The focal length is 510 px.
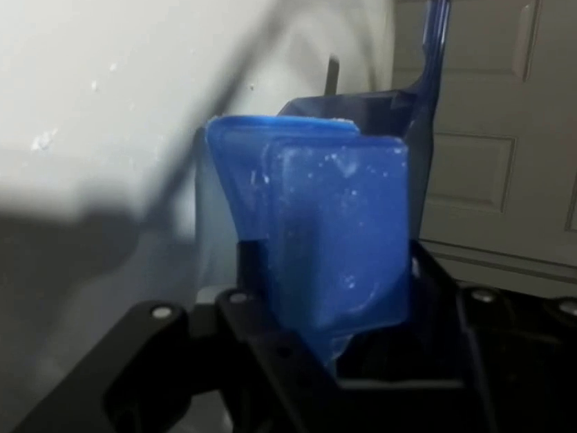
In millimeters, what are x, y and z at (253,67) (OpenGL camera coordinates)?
(-15, 64, -217)

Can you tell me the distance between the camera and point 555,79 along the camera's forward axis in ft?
3.829

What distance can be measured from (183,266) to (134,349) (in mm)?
93

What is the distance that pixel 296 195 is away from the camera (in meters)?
0.147

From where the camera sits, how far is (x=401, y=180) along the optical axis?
15.9cm

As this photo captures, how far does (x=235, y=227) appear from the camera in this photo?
0.163 metres

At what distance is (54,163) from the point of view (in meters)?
0.132

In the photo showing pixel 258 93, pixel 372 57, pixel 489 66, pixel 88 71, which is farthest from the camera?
pixel 489 66

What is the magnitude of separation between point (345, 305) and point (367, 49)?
234mm

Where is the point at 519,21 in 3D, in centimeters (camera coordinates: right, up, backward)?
(50.5, 42.9, -116.7)

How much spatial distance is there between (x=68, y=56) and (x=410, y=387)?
0.115m

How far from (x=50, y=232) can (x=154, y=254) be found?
46 millimetres

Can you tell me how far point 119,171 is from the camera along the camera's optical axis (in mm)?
154

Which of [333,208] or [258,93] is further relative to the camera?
[258,93]

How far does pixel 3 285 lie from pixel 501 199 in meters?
1.287

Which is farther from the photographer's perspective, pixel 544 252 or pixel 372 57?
pixel 544 252

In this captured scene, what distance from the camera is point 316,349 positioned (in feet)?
0.488

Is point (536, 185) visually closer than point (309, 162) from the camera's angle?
No

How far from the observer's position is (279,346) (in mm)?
99

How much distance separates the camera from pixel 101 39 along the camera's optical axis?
0.140 m

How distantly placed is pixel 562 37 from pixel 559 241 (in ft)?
1.476

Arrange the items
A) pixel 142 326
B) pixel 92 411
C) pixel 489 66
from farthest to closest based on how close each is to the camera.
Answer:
pixel 489 66 > pixel 142 326 > pixel 92 411

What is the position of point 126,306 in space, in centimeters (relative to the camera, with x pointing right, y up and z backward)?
(-5.5, -3.0, -16.6)
